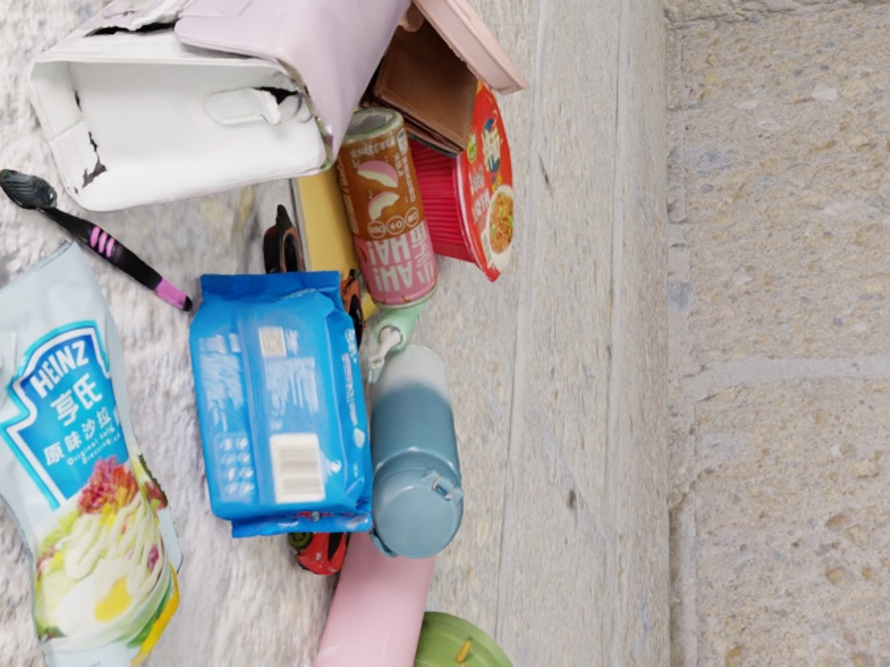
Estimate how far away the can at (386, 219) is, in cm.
91.3
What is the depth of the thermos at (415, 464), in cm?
86.4
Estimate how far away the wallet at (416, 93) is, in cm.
103.9
